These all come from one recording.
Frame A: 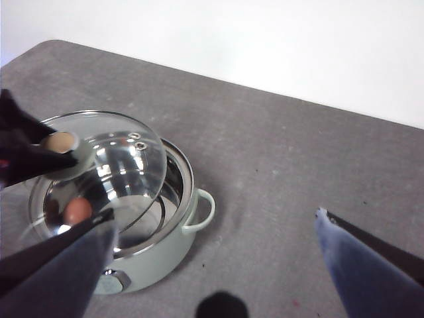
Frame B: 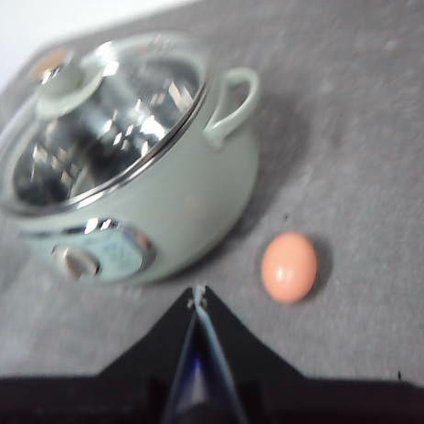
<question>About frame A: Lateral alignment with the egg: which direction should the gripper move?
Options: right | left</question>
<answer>left</answer>
